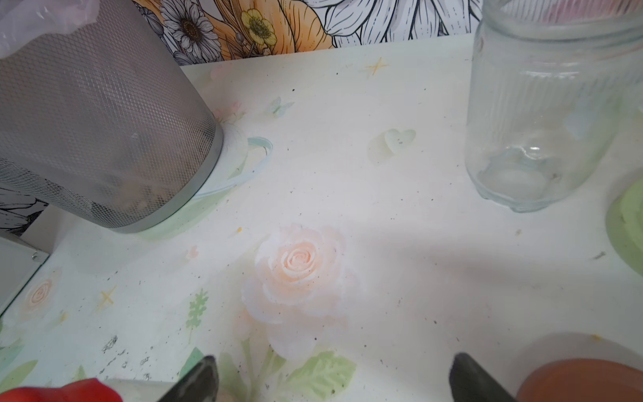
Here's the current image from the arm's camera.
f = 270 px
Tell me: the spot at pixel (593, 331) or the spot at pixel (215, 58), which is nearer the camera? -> That would be the spot at pixel (593, 331).
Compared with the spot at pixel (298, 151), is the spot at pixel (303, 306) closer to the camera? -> Yes
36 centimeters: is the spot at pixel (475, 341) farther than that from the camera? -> No
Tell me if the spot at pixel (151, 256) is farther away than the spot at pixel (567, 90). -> Yes
